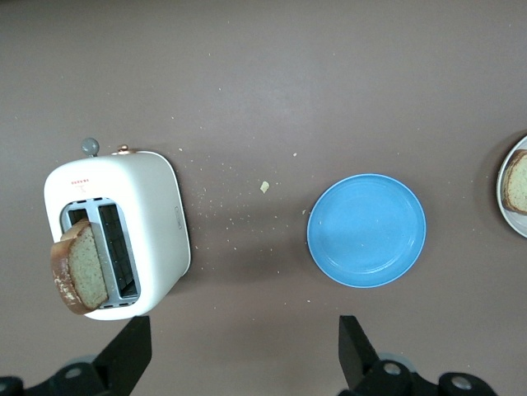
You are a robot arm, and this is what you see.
Operator: Would you disagree or agree with calling it a mistake to say the toaster is left of the gripper from the camera's view?
Robot: disagree
Operator: If someone wants to set a spoon beside the toaster on the side opposite the gripper, which side, right or left, in the camera's view should they use?
Robot: left
